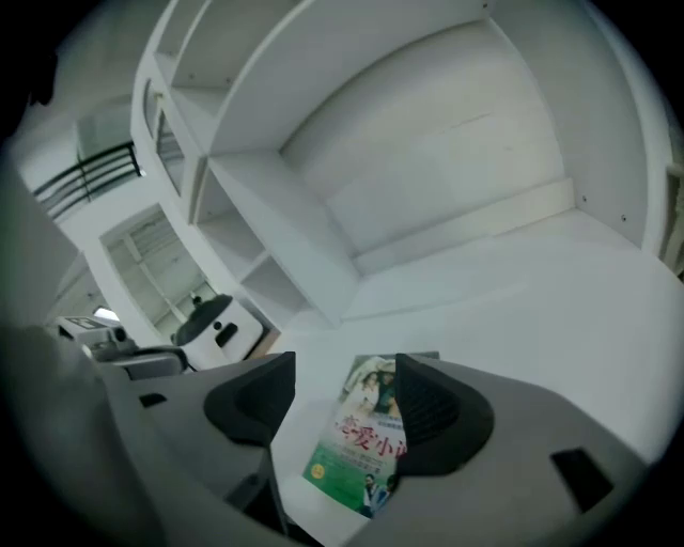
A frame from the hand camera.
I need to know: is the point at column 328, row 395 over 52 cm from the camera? No.
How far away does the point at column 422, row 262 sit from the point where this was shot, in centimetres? 41.5 cm.
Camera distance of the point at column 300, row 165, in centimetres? 43.3 cm.
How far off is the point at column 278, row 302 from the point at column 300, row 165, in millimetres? 486 mm.
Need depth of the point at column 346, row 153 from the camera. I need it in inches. 14.5 in.
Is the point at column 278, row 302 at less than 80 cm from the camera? Yes.
